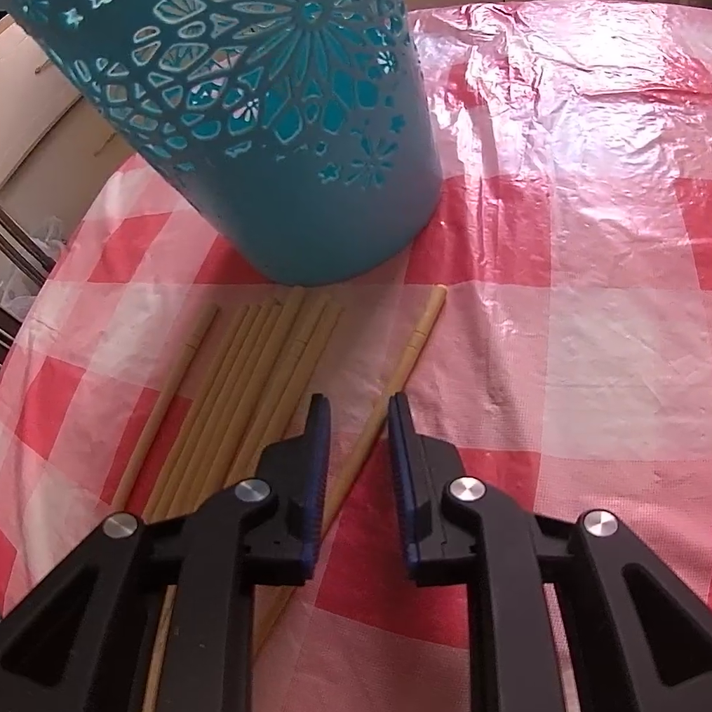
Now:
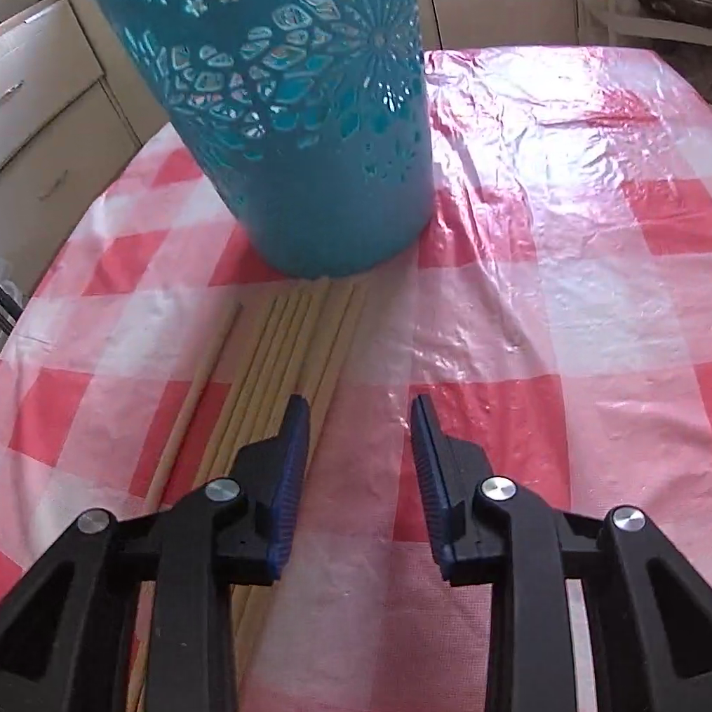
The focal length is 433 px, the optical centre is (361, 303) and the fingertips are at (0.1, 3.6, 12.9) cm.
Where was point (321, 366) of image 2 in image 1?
[277, 394]
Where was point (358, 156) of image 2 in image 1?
[307, 159]
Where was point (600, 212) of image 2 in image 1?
[643, 220]
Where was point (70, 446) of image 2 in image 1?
[60, 442]
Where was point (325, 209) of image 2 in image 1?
[281, 219]
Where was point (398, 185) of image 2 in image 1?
[374, 186]
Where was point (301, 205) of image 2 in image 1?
[254, 214]
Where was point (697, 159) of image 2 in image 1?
out of view
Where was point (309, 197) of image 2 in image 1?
[259, 207]
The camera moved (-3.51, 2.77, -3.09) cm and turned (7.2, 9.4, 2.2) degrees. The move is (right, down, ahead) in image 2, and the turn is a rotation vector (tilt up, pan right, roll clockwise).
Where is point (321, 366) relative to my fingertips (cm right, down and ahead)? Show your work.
Same point in image 1: (277, 394)
Lens distortion: small
Without the rotation = (277, 394) rotated by (-7.2, -9.4, -2.2) degrees = (200, 464)
Disparity in x = 200 - 321 = -121 px
Pixels from centre = 200 - 361 = -161 px
Depth = (focal length · move right - pixels from centre · move ahead) / disparity = (433 · (-3.51) - (-161) · (-3.09)) / (-121) = (-1519.83 - 497.49) / (-121) = -2017.32 / (-121) = 16.7 cm
Right of the camera = (x - centre x) · depth / focal length = (321 - 361) · 16.7 / 433 = -1.5 cm
Down from the camera = (y - centre y) · depth / focal length = (366 - 303) · 16.7 / 433 = 2.4 cm
From the fingertips = (right, down, depth) - fingertips = (-1.5, 2.4, 16.7) - (0.1, 3.6, 12.9) = (-1.6, -1.2, 3.8) cm
Between the fingers? no
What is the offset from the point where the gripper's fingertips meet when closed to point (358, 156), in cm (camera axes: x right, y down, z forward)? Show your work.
Same point in image 1: (307, 159)
Lens distortion: small
Without the rotation = (307, 159) rotated by (-7.2, -9.4, -2.2) degrees = (231, 217)
Disparity in x = 231 - 358 = -127 px
Pixels from centre = 231 - 361 = -130 px
Depth = (focal length · move right - pixels from centre · move ahead) / disparity = (433 · (-3.51) - (-130) · (-3.09)) / (-127) = (-1519.83 - 401.7) / (-127) = -1921.53 / (-127) = 15.1 cm
Right of the camera ≈ -0.1 cm
Down from the camera ≈ -5.4 cm
From the fingertips = (right, down, depth) - fingertips = (-0.1, -5.4, 15.1) - (0.1, 3.6, 12.9) = (-0.2, -9.0, 2.2) cm
Between the fingers? no
